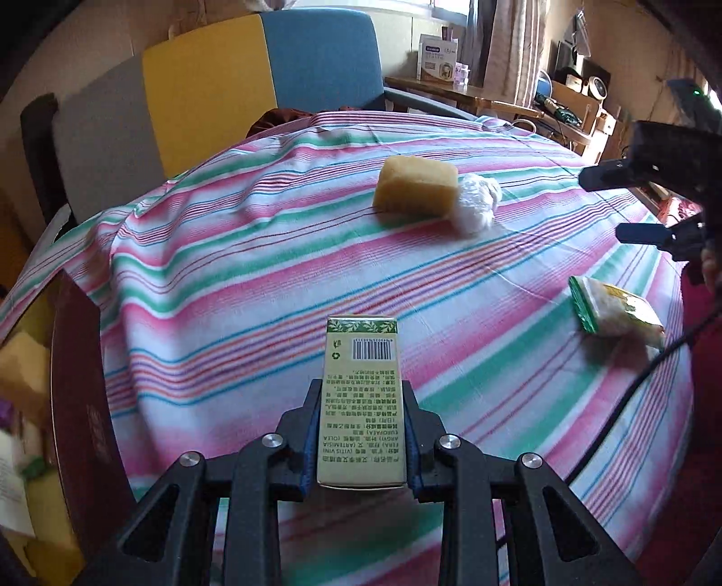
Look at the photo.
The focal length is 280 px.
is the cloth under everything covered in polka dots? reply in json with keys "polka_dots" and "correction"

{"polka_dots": false, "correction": "the cloth has stripes, not polka dots"}

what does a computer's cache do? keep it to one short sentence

it keeps frequently used data close by so it can be accessed faster.

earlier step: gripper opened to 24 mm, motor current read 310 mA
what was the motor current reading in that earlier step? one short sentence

the motor current read 310 mA.

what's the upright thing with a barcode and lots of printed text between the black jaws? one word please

box

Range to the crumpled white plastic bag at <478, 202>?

18.7 centimeters

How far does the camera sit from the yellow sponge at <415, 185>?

20.0 centimeters

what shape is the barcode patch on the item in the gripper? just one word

rectangular

